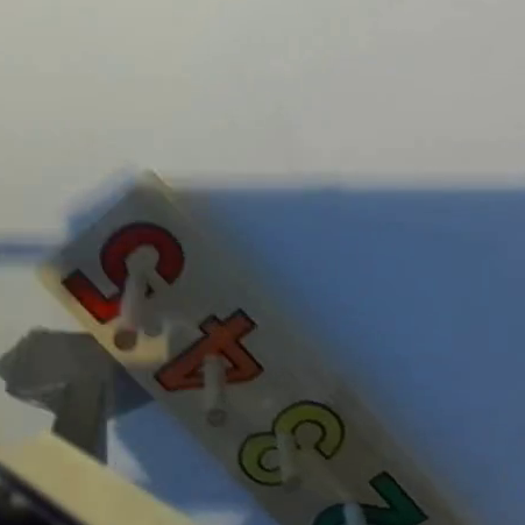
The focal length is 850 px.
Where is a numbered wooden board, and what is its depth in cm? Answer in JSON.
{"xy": [211, 324], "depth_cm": 30.2}
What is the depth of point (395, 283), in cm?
30.0
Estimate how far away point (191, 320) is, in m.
0.302
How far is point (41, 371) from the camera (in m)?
0.317
